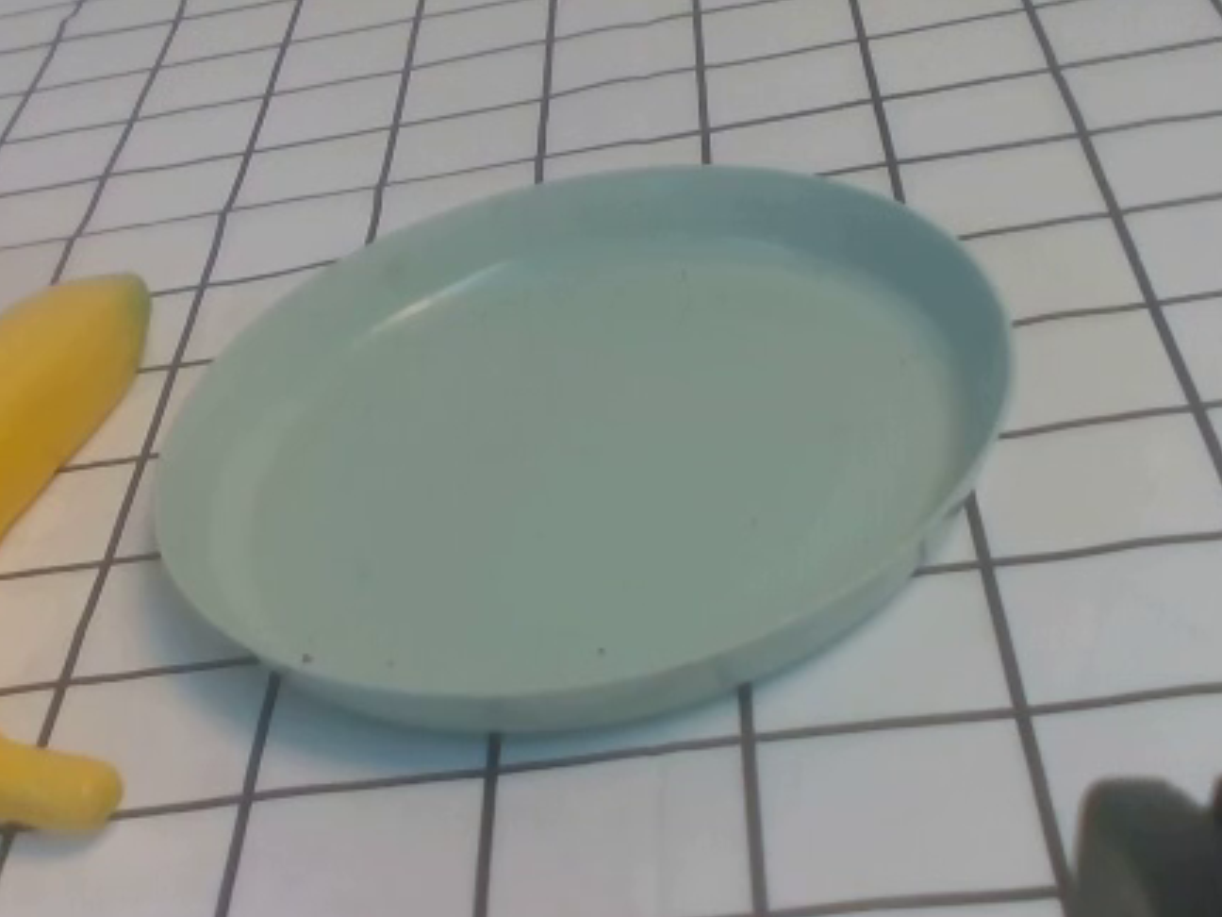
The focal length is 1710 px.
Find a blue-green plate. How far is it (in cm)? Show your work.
Position in the image: (586, 451)
Edges: (166, 557), (1009, 346)
Apparent size = sqrt((1009 - 166)^2 + (557 - 346)^2) = 869 px
Real size: about 19.4 cm
Distance from the camera = focal length * real size / apparent size = 1710 * 19.4 / 869 = 38.2 cm
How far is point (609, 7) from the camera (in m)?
0.607
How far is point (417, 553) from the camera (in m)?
0.389
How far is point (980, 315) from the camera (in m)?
0.394
